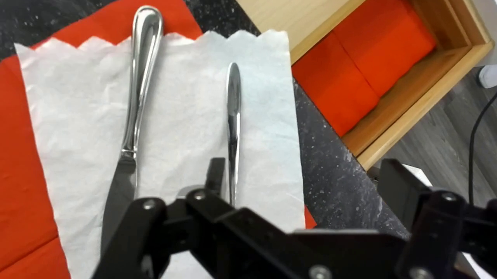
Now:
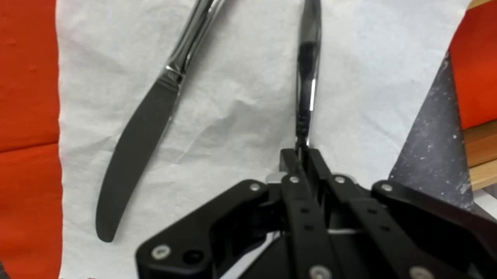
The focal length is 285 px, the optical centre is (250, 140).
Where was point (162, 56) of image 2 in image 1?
[117, 145]
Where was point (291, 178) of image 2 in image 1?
on the gripper
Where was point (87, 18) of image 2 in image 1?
[58, 139]
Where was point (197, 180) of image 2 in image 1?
hidden
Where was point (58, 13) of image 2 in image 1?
[37, 144]
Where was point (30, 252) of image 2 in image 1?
out of view
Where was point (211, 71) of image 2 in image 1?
[153, 142]
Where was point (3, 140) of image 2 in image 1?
[13, 252]
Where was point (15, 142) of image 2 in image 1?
[23, 249]
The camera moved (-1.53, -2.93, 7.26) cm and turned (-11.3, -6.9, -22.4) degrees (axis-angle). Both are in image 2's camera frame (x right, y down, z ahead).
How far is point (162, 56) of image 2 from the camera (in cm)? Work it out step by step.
In image 1: (117, 145)
Lens distortion: small
Without the rotation = (117, 145) rotated by (11.3, 6.9, 22.4) degrees = (171, 46)
Parallax in y = 46 - 56 = -10 px
Pixels from centre = 46 - 140 = -94 px
Depth = (focal length * move down - pixels from centre * move ahead) / parallax = (285 * (-2.93) - (-94) * 7.26) / (-10) = (-835.05 - (-682.44)) / (-10) = -152.61 / (-10) = 15.3 cm
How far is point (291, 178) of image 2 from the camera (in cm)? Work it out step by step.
In image 1: it moves with the camera, so can't triangulate
Depth by eye ≈ 12.8 cm
